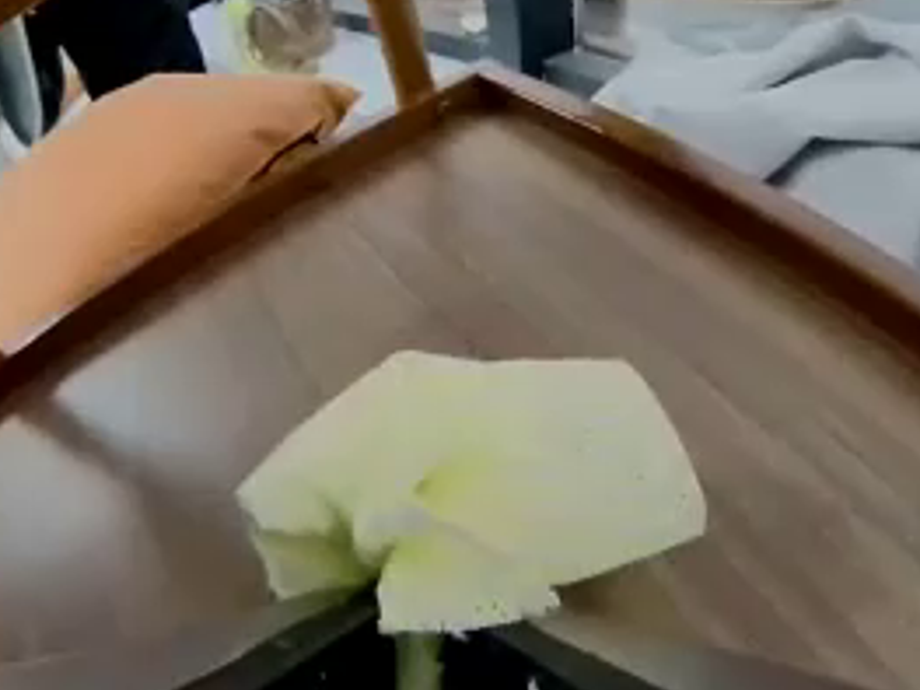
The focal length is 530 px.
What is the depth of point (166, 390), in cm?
16.9
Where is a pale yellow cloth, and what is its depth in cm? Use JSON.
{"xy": [477, 485], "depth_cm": 10.1}
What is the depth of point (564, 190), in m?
0.180
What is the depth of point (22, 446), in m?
0.170
